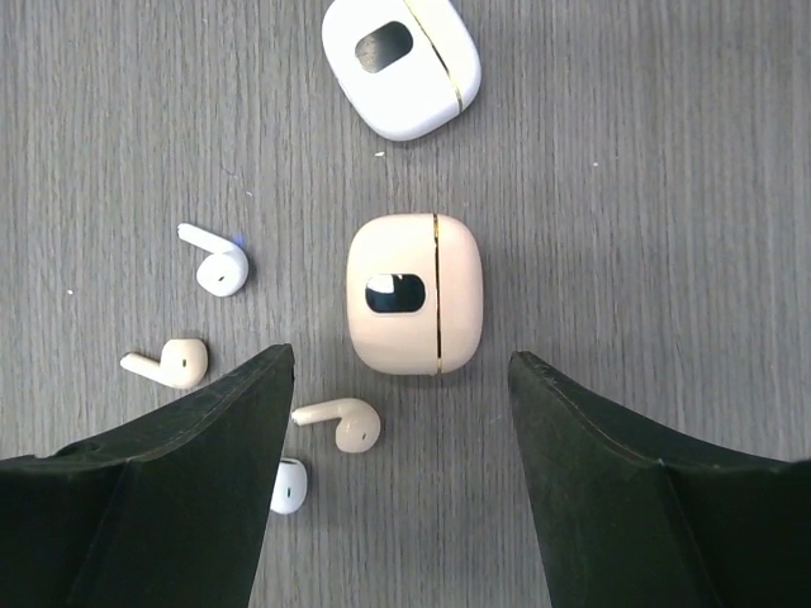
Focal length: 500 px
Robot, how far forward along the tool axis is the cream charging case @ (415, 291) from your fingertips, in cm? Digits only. 2.1
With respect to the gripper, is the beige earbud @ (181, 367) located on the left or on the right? left
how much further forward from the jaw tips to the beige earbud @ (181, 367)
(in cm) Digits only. 0.9
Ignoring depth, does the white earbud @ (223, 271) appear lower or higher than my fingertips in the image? higher
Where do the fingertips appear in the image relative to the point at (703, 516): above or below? above
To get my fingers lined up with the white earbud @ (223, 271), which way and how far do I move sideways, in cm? left 6.0
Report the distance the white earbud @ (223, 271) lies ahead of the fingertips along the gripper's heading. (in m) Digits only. 0.033
